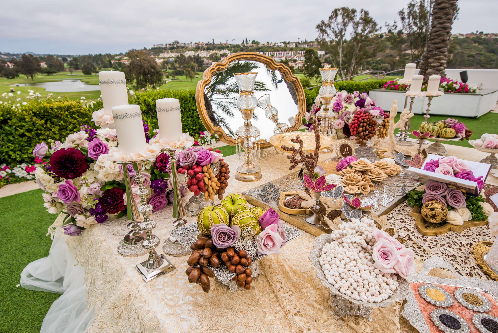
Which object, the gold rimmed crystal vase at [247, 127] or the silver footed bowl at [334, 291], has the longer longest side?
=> the gold rimmed crystal vase
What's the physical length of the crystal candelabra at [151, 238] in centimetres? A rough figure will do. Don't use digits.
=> thirty centimetres
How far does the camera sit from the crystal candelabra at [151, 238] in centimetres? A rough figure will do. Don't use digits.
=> eighty centimetres
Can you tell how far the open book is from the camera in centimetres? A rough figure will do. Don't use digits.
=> ninety-two centimetres
